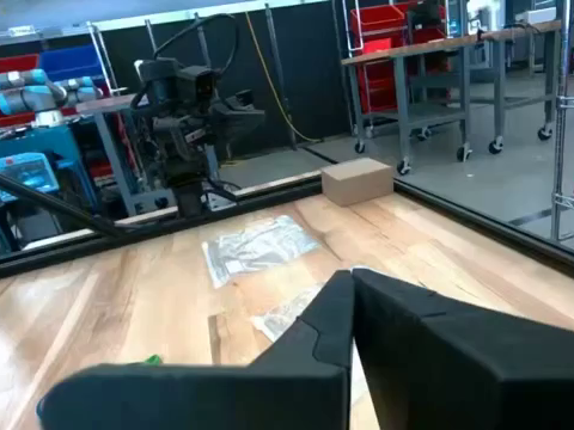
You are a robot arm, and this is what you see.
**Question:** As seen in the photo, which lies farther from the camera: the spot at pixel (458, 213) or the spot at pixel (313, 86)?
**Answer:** The spot at pixel (313, 86)

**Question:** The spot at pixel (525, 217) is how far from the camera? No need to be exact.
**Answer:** 2.1m

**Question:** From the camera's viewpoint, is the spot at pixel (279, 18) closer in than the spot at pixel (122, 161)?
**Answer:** No

